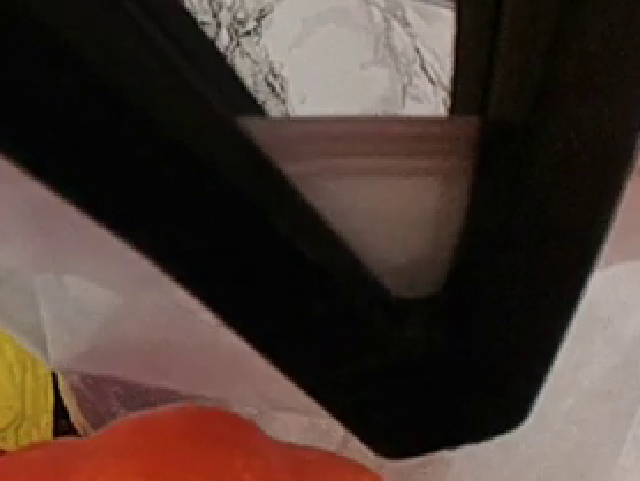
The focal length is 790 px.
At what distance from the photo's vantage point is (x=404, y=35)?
527 millimetres

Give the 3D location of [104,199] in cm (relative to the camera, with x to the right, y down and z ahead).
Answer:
(-1.4, -0.3, 5.0)

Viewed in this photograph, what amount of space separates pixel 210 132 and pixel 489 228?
2.2 cm

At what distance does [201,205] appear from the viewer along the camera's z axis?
5.2 cm

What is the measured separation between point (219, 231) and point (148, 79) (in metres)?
0.012

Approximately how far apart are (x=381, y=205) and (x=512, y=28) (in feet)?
0.056

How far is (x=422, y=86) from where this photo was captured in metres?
0.510

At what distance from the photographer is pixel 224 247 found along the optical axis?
2.15 inches

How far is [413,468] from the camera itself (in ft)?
1.249

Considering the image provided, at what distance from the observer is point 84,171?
48mm

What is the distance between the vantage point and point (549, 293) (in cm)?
6.1

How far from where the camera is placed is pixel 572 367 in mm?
462

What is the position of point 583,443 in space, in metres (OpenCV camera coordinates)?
(0.157, 0.115, 0.440)

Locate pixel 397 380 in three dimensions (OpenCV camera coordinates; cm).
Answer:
(0.7, 1.2, 6.6)

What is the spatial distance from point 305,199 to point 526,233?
16 millimetres

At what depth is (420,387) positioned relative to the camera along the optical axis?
0.219 feet
